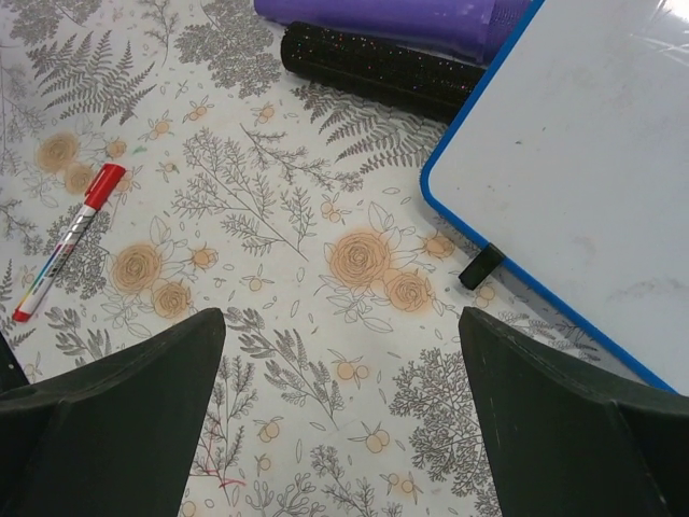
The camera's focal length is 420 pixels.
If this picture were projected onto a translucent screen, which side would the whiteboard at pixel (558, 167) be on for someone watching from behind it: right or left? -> left
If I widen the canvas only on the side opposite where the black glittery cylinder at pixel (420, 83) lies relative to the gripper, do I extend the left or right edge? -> left
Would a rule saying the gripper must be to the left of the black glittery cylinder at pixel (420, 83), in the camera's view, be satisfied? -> yes
